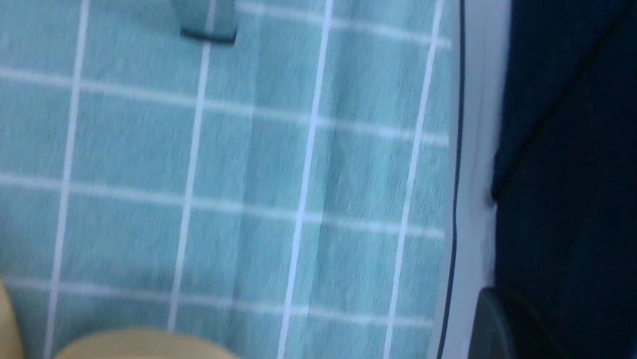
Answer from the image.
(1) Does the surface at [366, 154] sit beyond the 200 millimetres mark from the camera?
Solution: yes
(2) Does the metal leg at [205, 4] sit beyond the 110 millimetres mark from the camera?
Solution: yes
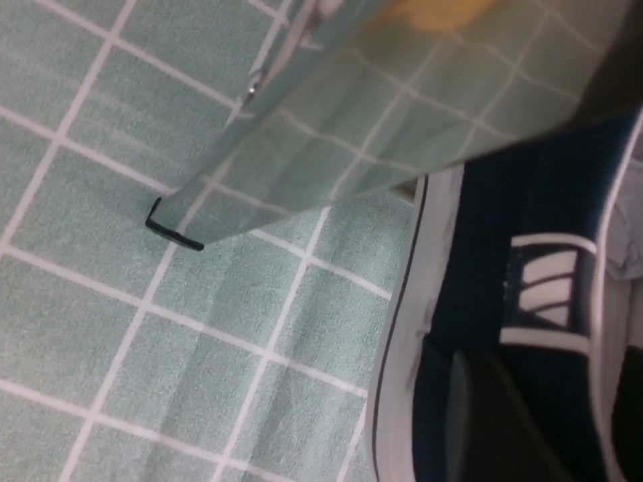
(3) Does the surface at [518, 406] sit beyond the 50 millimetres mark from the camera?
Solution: yes
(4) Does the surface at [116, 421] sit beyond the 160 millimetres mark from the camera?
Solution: yes
